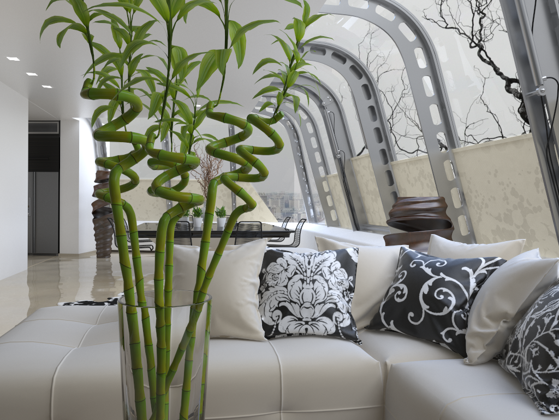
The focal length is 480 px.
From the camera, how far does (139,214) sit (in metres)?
11.7

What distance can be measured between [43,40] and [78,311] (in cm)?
364

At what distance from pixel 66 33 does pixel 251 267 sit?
3.88 metres

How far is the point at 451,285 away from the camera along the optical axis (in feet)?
7.74

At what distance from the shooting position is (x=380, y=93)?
634 cm

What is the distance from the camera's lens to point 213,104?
1102 mm

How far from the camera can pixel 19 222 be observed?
788cm

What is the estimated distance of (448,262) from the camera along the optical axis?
246 centimetres

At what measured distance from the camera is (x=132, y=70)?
1.04 meters

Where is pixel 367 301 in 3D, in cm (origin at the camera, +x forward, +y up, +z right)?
(263, -49, 48)

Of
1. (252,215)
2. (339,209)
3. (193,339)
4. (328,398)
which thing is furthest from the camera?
(252,215)

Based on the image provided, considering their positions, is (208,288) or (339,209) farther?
(339,209)

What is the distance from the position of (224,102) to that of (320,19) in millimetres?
4689

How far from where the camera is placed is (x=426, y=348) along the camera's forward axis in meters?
2.28

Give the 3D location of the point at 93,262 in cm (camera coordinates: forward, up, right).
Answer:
(939, -101, -361)

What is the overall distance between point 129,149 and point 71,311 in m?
8.97

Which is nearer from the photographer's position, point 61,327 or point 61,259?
point 61,327

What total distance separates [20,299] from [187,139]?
17.8 feet

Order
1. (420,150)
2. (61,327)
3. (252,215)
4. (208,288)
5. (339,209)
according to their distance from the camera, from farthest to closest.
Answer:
(252,215), (339,209), (420,150), (61,327), (208,288)

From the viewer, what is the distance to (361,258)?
8.99ft

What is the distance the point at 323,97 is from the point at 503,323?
248 inches

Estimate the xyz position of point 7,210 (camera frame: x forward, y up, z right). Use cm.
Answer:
(738, -1, -414)
